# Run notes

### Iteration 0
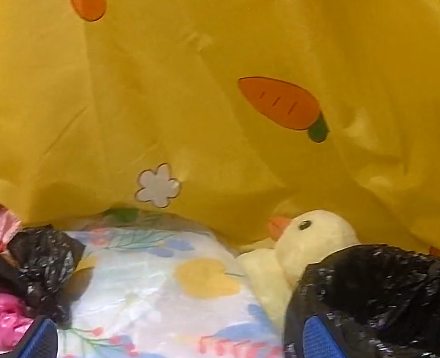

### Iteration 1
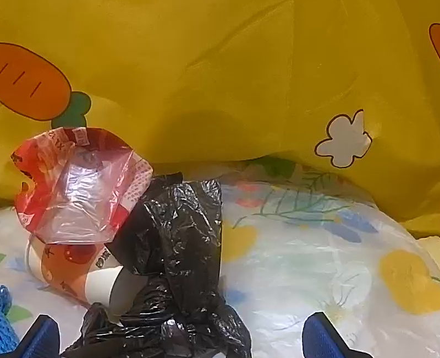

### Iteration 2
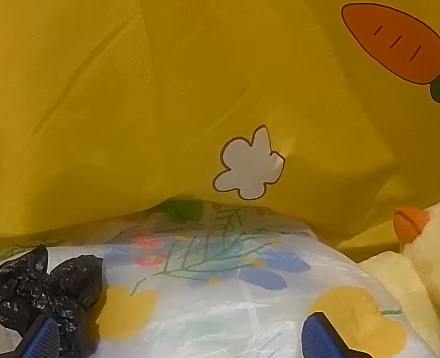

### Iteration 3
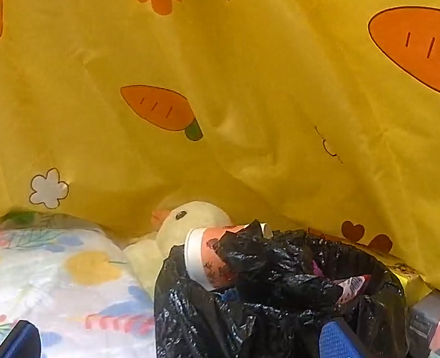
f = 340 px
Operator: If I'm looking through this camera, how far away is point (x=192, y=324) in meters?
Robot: 0.241
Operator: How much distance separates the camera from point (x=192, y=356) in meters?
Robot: 0.233
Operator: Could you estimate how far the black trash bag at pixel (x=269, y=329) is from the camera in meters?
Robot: 0.216
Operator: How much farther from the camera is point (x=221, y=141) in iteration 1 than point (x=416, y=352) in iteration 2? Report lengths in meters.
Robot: 0.147
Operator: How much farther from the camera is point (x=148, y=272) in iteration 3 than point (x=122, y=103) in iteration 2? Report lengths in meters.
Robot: 0.249
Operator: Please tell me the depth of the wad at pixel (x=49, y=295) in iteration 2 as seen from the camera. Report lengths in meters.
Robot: 0.204
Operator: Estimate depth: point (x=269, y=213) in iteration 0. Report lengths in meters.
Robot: 0.590
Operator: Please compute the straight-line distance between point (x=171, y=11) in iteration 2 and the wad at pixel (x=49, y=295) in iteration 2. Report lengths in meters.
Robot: 0.213
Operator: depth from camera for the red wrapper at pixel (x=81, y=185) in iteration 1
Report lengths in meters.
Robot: 0.222
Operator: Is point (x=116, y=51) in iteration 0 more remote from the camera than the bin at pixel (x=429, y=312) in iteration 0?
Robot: yes
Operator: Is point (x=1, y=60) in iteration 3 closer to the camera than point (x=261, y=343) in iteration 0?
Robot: no
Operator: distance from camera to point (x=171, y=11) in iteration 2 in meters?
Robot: 0.209
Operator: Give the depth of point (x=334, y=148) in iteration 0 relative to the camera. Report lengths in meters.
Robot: 0.521
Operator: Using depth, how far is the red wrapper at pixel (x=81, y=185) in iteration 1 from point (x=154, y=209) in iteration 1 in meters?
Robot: 0.056
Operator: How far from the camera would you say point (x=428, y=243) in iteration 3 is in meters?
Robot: 0.356
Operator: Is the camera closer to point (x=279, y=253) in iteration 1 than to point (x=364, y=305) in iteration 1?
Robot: no
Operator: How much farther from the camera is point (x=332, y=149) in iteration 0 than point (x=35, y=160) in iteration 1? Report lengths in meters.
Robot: 0.312
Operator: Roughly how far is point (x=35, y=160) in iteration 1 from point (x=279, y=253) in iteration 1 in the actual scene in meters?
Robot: 0.213
